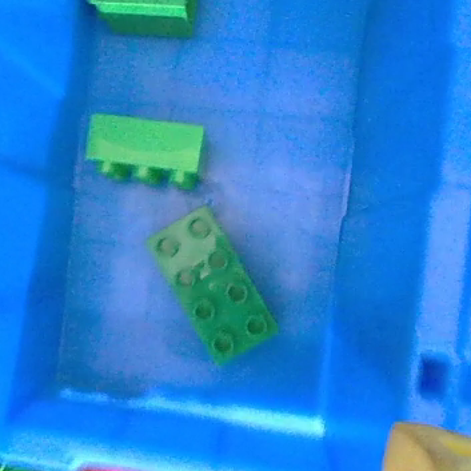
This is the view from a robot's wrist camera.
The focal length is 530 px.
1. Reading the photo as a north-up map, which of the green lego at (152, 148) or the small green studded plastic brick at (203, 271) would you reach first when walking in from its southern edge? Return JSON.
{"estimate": "the small green studded plastic brick"}
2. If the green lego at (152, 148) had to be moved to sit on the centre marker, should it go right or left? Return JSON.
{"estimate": "right"}
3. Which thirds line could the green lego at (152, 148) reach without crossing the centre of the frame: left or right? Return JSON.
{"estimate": "left"}
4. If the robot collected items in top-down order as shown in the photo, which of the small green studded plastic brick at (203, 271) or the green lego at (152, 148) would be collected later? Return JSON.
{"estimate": "the small green studded plastic brick"}
